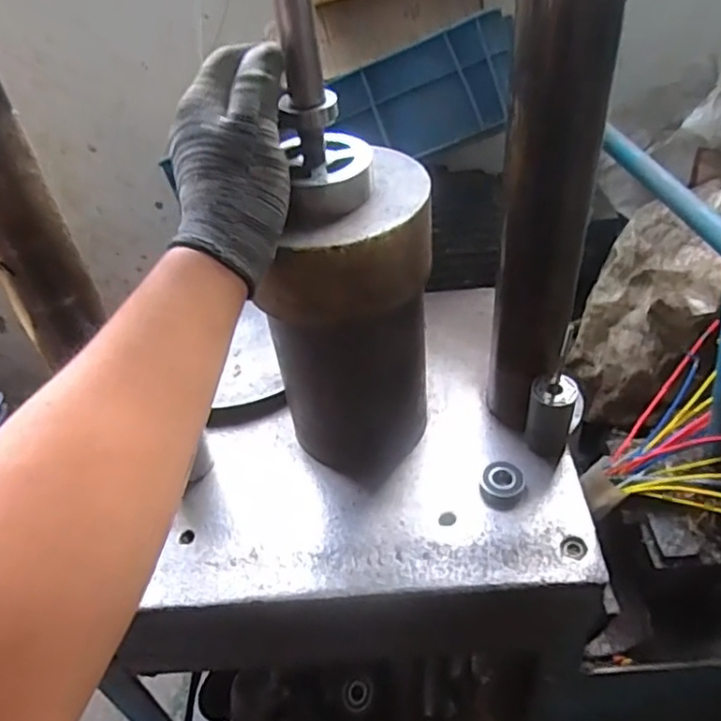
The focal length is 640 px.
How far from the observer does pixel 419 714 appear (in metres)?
0.784

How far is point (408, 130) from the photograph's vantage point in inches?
28.50

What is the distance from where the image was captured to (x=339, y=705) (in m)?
0.765

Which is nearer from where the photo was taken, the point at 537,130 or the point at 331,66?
the point at 537,130

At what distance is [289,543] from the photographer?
539 millimetres

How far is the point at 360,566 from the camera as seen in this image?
517 millimetres

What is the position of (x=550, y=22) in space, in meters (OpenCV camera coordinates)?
(0.112, -0.200, 0.375)

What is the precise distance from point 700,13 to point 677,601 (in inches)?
33.63

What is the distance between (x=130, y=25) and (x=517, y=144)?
730mm

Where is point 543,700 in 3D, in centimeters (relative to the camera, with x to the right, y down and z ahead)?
(18.9, 35.2, 65.6)

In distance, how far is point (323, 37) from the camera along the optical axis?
726 millimetres

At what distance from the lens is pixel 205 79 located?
1.268ft

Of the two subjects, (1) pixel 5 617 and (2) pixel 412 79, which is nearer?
(1) pixel 5 617

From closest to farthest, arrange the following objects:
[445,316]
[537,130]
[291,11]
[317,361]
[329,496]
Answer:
1. [291,11]
2. [537,130]
3. [317,361]
4. [329,496]
5. [445,316]

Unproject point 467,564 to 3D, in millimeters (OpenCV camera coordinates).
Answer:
(86, 163, 509)

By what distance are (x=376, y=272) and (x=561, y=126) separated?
0.497 ft

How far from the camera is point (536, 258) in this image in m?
0.481

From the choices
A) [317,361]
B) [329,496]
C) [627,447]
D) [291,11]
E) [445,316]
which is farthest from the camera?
[445,316]

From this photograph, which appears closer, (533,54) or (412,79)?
(533,54)

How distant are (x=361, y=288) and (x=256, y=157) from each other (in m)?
0.118

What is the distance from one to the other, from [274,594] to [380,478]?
0.138 m

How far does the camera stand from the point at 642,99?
103.0 cm

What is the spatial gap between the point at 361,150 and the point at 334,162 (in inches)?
0.88
